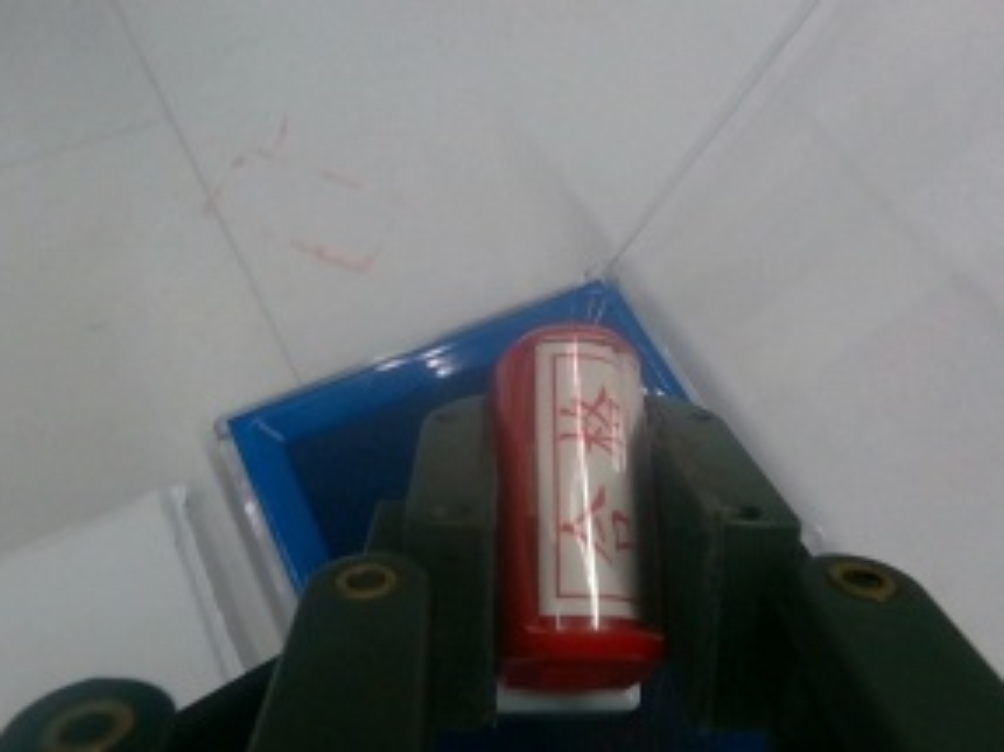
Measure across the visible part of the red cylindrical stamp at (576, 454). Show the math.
True size ≈ 4.3 cm
Endpoints: (573, 326), (583, 690)
Apparent size = sqrt((583 - 573)^2 + (690 - 326)^2) = 364 px
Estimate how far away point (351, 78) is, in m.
0.204
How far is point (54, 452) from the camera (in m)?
0.150
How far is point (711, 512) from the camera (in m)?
0.073
